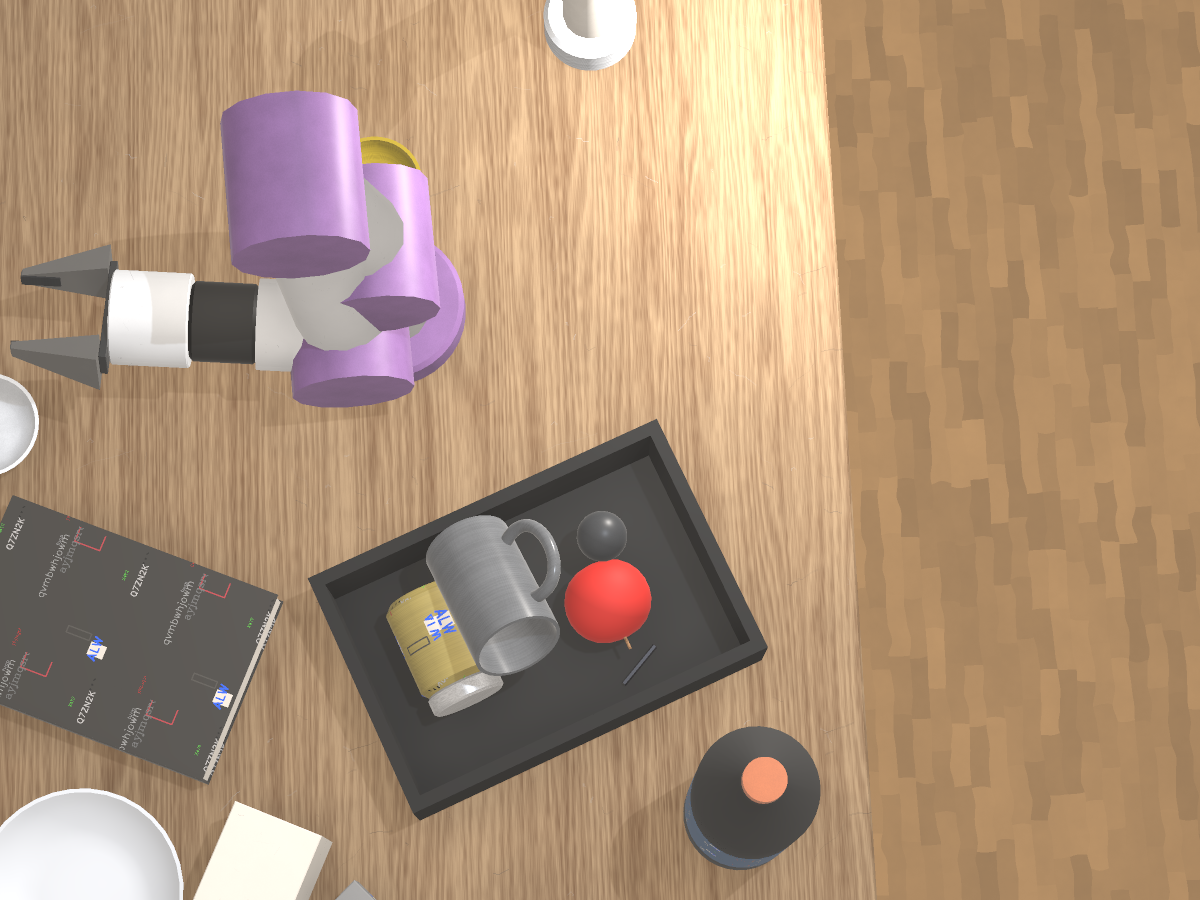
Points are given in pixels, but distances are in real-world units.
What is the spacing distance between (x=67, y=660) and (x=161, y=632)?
0.251 ft

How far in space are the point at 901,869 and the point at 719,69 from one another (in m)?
1.03

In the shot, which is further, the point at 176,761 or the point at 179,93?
the point at 179,93

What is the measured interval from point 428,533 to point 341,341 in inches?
6.59

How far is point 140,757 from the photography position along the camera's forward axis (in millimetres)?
1904

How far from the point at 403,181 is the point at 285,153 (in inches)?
7.31

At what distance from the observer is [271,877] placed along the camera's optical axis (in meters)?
1.84

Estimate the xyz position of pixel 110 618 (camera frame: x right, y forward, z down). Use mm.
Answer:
(-387, 1927, 133)

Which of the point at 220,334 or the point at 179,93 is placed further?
the point at 179,93

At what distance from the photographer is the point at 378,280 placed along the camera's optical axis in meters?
1.79

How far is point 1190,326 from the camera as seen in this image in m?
2.83

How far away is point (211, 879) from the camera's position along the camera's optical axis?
184.0 centimetres

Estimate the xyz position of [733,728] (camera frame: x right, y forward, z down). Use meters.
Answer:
(0.106, 1.943, 0.222)

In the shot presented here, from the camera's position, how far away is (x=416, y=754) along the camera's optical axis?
193.5cm

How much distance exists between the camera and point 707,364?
200.8 cm

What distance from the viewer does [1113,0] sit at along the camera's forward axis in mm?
2916

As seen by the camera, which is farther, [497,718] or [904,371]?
[904,371]
